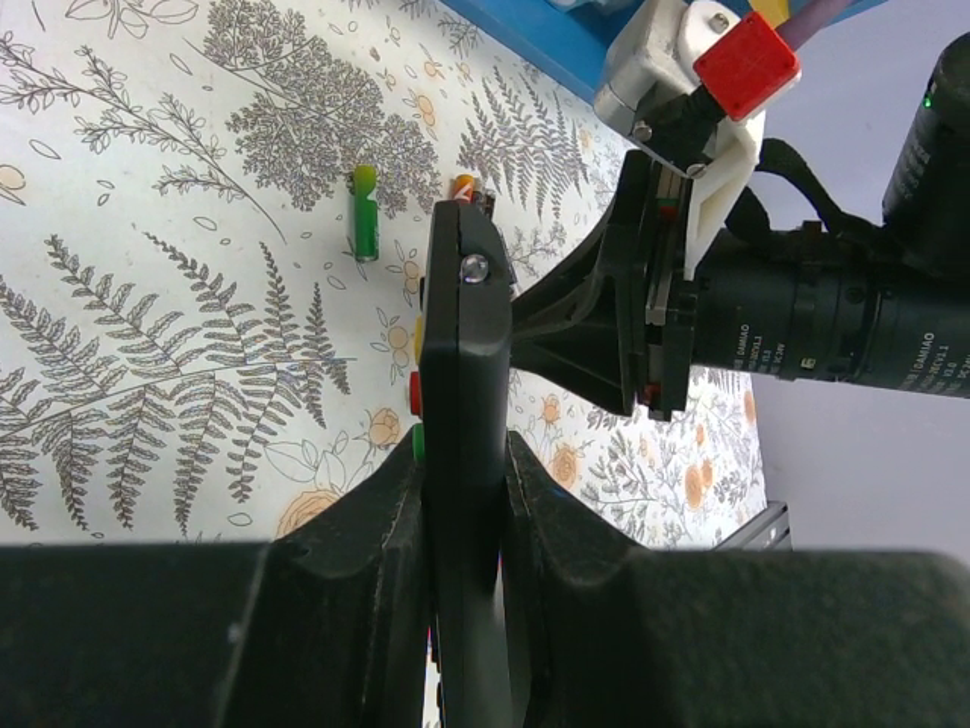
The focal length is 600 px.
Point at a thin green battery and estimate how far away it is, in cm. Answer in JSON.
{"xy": [366, 175], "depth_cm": 26.9}
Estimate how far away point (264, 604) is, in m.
0.036
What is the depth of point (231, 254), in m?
0.223
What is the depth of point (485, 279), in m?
0.092
